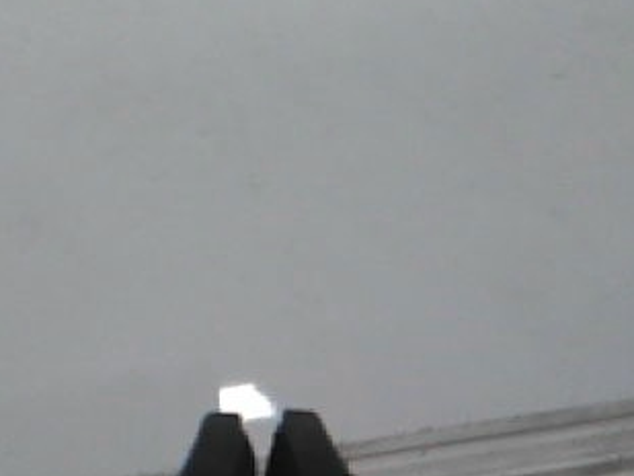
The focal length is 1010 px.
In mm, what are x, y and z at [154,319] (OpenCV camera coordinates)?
(-28, 14, 171)

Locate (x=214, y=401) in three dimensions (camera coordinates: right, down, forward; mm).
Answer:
(-17, 28, 172)

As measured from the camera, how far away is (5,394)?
164 millimetres

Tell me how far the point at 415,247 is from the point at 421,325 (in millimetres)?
14

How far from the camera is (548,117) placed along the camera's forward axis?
0.190m

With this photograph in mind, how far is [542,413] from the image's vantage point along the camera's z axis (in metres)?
0.185

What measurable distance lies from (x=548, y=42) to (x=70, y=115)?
0.293 feet

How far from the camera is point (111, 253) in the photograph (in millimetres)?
170

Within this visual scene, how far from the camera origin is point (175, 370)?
0.171 metres

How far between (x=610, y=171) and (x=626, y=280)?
2.0 cm

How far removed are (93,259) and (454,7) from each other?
8.1cm

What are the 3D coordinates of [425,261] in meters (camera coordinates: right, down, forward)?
(0.019, 0.004, 0.182)

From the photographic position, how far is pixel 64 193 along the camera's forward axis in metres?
0.169

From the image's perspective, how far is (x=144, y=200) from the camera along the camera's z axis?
17.2 cm

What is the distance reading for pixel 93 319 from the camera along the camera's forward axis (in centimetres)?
16.9

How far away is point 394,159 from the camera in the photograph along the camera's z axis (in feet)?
0.599

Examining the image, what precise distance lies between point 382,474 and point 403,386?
15mm

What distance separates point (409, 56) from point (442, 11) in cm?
1.1
